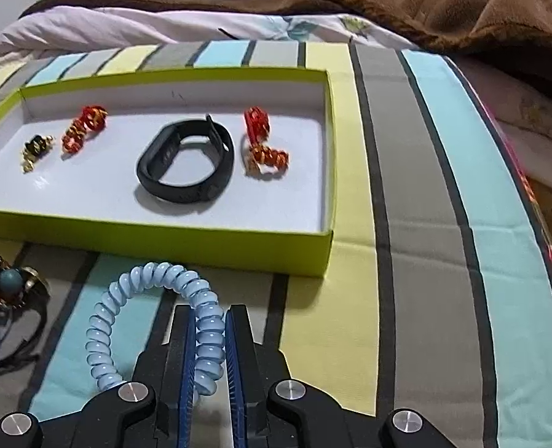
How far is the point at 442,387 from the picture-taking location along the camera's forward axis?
0.14 metres

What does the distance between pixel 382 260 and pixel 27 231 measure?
0.20 m

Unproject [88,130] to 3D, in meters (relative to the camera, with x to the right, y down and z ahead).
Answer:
(-0.147, -0.076, 0.267)

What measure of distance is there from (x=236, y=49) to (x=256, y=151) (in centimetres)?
18.7

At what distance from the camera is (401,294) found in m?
0.17

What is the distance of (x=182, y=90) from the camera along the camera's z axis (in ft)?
0.90

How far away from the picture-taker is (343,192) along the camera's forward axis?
0.22m

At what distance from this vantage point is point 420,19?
1.651 ft

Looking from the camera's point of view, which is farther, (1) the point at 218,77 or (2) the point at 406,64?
(2) the point at 406,64

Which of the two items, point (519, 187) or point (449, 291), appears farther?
point (519, 187)

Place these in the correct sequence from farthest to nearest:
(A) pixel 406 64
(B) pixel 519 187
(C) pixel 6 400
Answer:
(A) pixel 406 64 > (B) pixel 519 187 > (C) pixel 6 400

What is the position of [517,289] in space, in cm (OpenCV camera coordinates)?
(13.1, 3.4, 16.9)

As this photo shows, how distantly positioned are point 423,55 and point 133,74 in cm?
28.9

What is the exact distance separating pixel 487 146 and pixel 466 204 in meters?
0.07

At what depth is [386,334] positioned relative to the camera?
161mm

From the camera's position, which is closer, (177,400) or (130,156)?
(177,400)

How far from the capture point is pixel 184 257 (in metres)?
0.18

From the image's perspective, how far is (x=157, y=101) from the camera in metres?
0.28

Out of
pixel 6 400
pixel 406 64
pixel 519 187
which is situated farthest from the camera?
pixel 406 64

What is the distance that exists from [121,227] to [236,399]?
115mm

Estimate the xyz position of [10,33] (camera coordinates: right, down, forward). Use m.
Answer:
(-0.531, -0.406, 0.566)

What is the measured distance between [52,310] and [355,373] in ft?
0.49

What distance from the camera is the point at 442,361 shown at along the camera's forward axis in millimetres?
151
